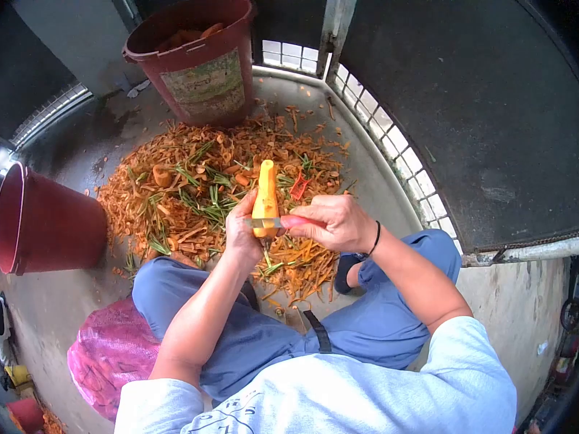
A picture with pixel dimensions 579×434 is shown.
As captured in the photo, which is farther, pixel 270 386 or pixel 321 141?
pixel 321 141

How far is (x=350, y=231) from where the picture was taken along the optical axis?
12.35 inches

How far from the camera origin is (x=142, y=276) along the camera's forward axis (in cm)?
34.5

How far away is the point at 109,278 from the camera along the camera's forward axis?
750 mm

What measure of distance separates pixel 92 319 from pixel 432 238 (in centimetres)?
121.3

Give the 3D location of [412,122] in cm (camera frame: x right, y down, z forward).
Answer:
(43.0, -32.6, 63.6)

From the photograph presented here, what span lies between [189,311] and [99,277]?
86.1cm

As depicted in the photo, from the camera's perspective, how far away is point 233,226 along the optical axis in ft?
1.14

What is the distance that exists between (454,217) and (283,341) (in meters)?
0.69

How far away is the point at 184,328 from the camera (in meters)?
0.29

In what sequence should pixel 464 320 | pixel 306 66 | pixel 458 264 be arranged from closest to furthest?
pixel 464 320 < pixel 458 264 < pixel 306 66

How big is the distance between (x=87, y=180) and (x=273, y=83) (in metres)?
1.14

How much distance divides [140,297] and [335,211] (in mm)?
382

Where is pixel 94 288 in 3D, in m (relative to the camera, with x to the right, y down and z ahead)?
(-0.938, 0.350, 0.725)

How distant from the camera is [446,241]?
1.211ft

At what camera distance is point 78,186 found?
818mm

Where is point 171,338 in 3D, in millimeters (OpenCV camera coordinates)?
(-184, 195, 279)

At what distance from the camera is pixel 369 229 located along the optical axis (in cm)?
33.1

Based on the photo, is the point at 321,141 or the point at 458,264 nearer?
the point at 458,264

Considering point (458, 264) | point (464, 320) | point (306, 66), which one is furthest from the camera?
point (306, 66)

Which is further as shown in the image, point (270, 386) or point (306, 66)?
point (306, 66)

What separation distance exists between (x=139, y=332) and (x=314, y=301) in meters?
0.70

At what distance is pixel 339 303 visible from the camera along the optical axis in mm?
829
